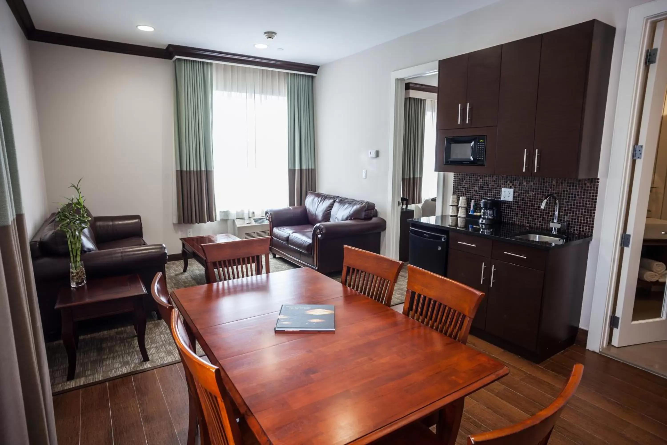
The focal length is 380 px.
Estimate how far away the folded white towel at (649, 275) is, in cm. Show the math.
Opposite edges: (638, 273), (658, 279)
Real size ≈ 17.5 cm
Size in the image = √((658 - 638)² + (279 - 273)²) = 21 px
Distance = focal length · real size / size in the image = 380 · 17.5 / 21 = 316.7 cm
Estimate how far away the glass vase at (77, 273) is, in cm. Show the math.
Opposite edges: (71, 262), (74, 288)
Real size ≈ 19.8 cm
Size in the image = √((74 - 71)² + (288 - 262)²) = 26 px
Distance = focal length · real size / size in the image = 380 · 19.8 / 26 = 289.4 cm
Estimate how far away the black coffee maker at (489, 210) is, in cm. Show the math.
Opposite edges: (489, 198), (489, 224)
Real size ≈ 23.8 cm
Size in the image = 224 - 198 = 26 px
Distance = focal length · real size / size in the image = 380 · 23.8 / 26 = 347.8 cm
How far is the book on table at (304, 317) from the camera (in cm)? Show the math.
Opposite edges: (277, 317), (335, 317)
Real size ≈ 25.3 cm
Size in the image = 335 - 277 = 58 px
Distance = focal length · real size / size in the image = 380 · 25.3 / 58 = 165.8 cm
